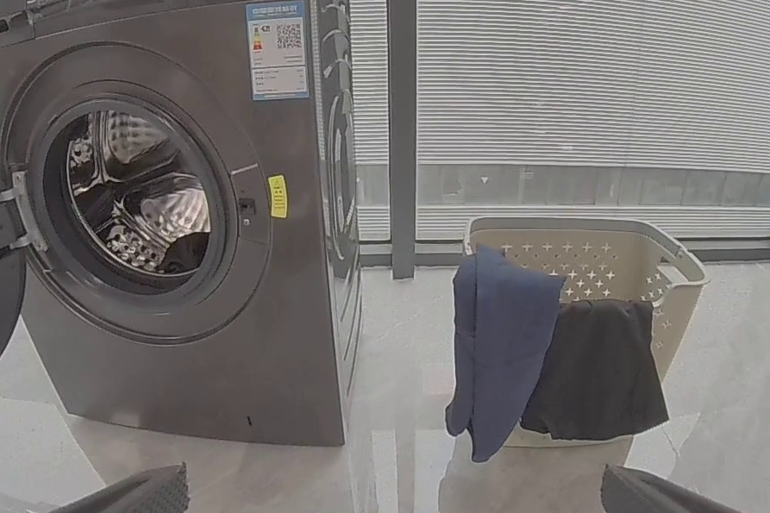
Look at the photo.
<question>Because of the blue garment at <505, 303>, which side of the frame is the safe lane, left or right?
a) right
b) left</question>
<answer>b</answer>
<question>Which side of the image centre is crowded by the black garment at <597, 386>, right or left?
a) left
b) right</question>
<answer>b</answer>
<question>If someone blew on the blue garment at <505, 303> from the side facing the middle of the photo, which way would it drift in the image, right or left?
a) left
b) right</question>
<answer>b</answer>
